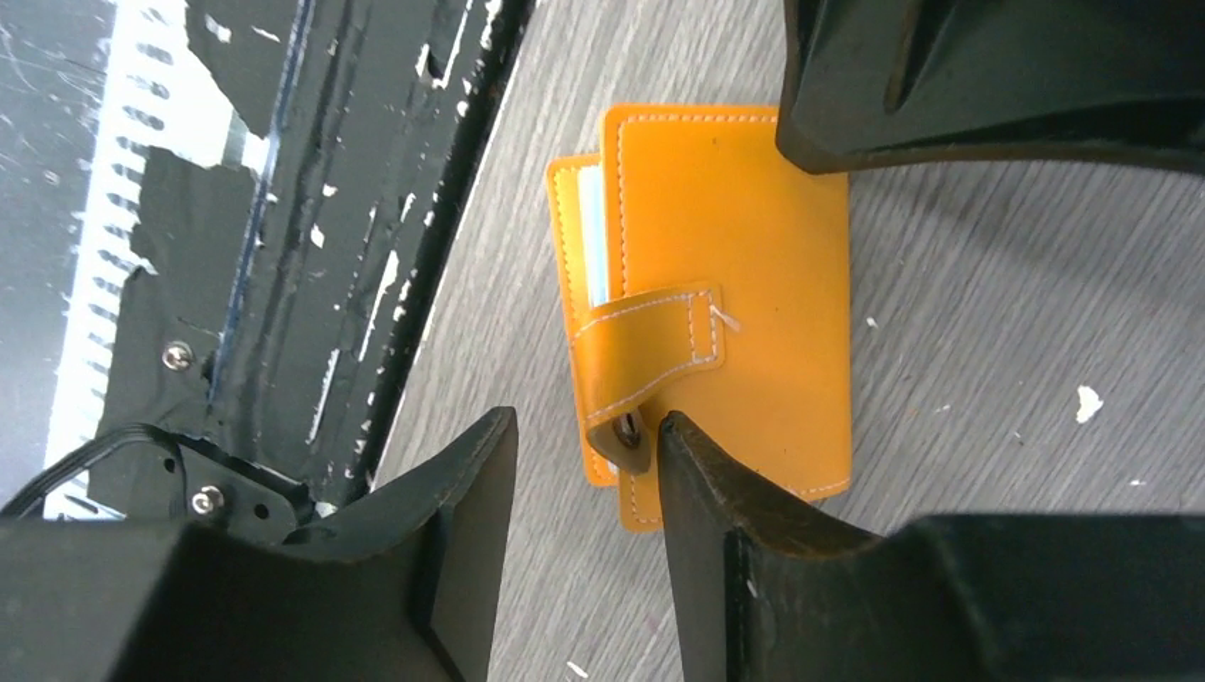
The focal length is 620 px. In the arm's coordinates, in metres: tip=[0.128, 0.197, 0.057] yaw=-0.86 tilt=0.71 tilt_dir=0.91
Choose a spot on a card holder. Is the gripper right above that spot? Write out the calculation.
Card holder: pixel (714, 340)
Going straight down, the gripper lands at: (610, 378)
Error right in the picture ≈ 0.030 m
Error up in the picture ≈ 0.020 m
Picture right, in the arm's axes = (cos(yaw), sin(yaw)) = (cos(-0.86), sin(-0.86)) = (0.652, -0.758)
Picture up, in the arm's axes = (-sin(yaw), cos(yaw)) = (0.758, 0.652)
Move = error right × picture right + error up × picture up = 0.030 × (0.652, -0.758) + 0.020 × (0.758, 0.652) = (0.035, -0.010) m
Target = tip + move = (0.128, 0.197) + (0.035, -0.010) = (0.163, 0.187) m
Length of the move = √(0.035² + (-0.010)²) = 0.036 m
Lined up (within 0.02 m)? 0.036 ≥ 0.02, so no
